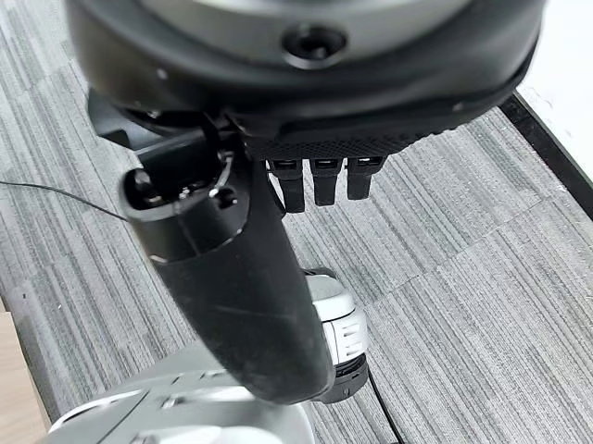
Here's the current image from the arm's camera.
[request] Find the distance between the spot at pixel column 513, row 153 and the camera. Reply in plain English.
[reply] I'd say 567 millimeters.
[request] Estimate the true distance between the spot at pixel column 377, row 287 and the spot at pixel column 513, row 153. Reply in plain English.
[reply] My estimate is 386 millimeters.
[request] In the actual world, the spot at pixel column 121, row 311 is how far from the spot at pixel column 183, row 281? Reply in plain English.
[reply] I'd say 715 millimeters.
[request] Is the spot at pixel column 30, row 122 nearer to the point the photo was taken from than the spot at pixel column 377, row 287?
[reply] no
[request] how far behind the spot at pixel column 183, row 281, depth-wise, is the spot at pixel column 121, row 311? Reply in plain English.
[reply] 584 millimeters behind.
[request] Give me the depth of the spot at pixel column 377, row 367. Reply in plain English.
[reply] Roughly 562 millimeters from the viewpoint.
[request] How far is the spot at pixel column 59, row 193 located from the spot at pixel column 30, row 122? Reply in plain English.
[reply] 239 millimeters or so.
